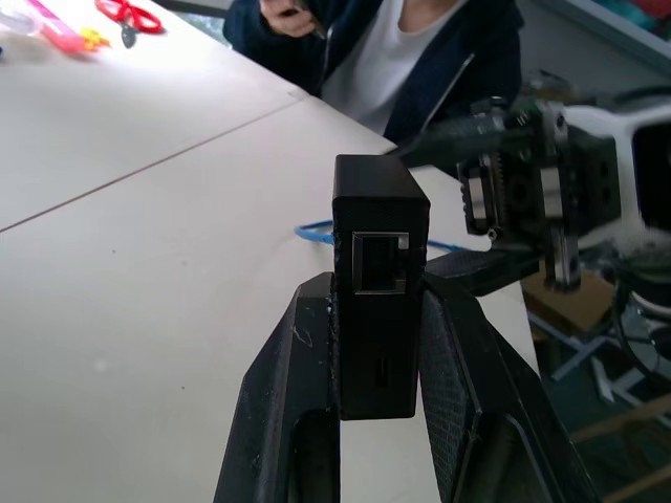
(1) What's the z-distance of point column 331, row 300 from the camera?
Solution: 3.3in
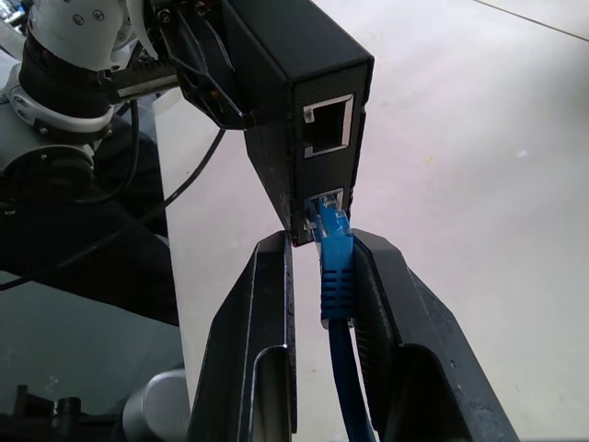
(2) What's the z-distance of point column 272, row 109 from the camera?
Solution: 3.3in
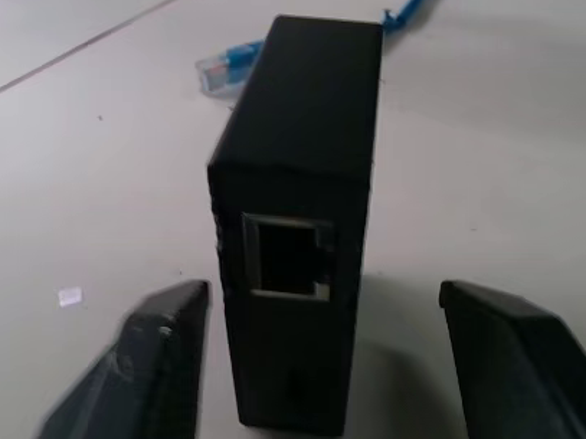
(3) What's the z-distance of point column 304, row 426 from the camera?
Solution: 4.0in
